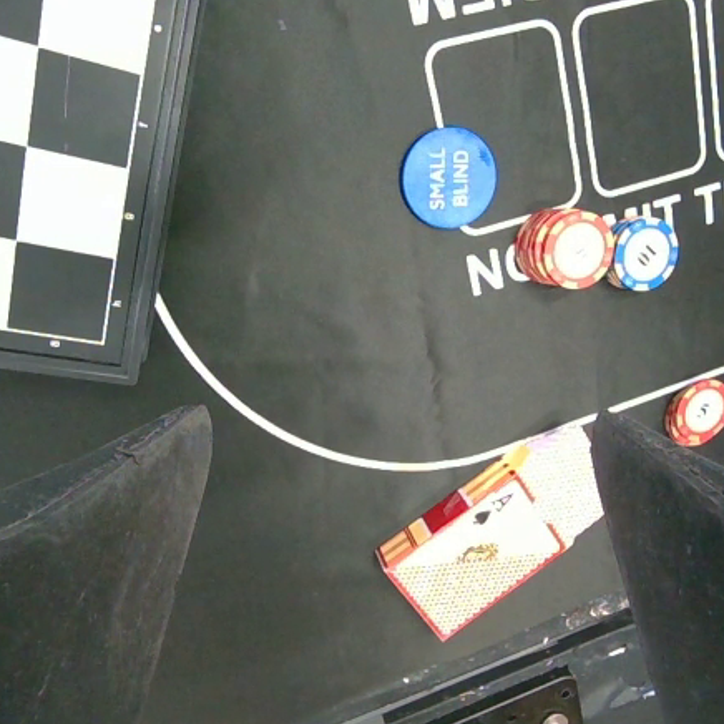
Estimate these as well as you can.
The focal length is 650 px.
From the tips of the fingers, how far forward along the approach axis is the red-backed card deck (cm)? Just the number.
8.1
Can you see if the red-backed card deck is left of the fingertips?
No.
so is the blue disc at (450,166) left of the tool tip or what
No.
tcp to the blue disc at (450,166) along the approach axis, how far
I need it in cm. Just the number.
19.1
